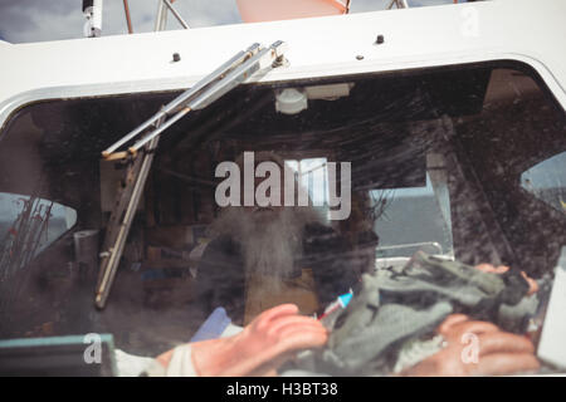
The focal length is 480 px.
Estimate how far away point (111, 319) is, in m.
0.892
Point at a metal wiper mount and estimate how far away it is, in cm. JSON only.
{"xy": [150, 146], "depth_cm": 77.7}
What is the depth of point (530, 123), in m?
0.908
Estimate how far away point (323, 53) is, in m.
0.900
